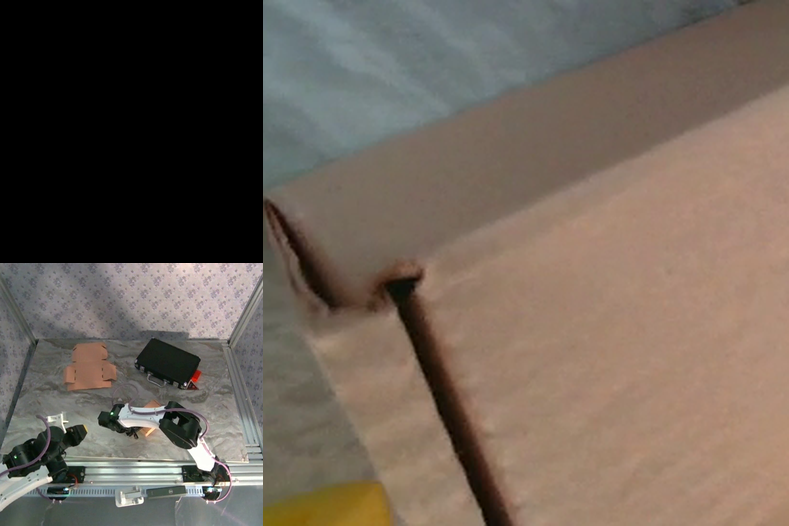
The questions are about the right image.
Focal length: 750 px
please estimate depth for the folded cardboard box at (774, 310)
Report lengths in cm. Close to 7.9 centimetres.
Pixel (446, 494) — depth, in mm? Estimated at 71 millimetres.
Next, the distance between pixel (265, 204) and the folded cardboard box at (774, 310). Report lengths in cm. Looks like 5.9 centimetres.
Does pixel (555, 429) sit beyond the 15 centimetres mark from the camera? Nope.
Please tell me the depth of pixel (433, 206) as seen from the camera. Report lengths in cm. Close to 7.1 centimetres.
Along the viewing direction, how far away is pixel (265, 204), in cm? It's roughly 9.0 centimetres from the lens.
